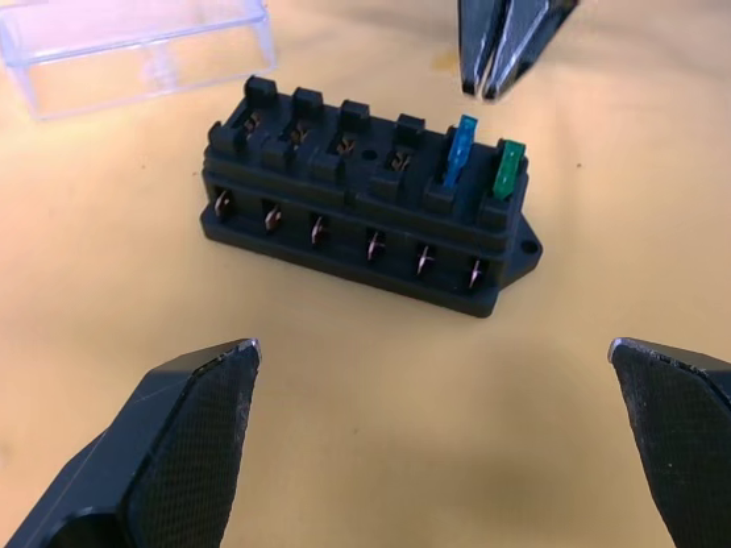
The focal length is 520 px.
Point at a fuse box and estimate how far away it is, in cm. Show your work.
Position in the image: (369, 215)
Edge pixels: (209, 140), (535, 235)
Size in pixels = sqrt((535 - 209)**2 + (235 - 140)**2) = 340 px
Actual size ~ 10.2 cm
Depth = focal length * actual size / size in pixels = 520 * 10.2 / 340 = 15.6 cm
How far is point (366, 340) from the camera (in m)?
0.150
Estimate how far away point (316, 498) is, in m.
0.119
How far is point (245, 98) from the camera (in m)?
0.160
